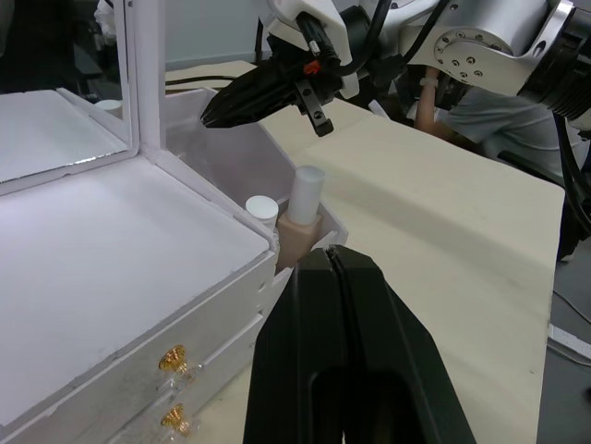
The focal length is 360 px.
Q: Compute the depth of the white cap at (305, 201) in camera coordinates. In centimetres, please.
A: 29.9 centimetres
Q: Give me the depth of the drawer at (144, 429). In centimetres, please.
A: 19.8 centimetres
Q: How far does the white cap at (305, 201) extend at its longest (centimetres)?
A: 5.2 centimetres
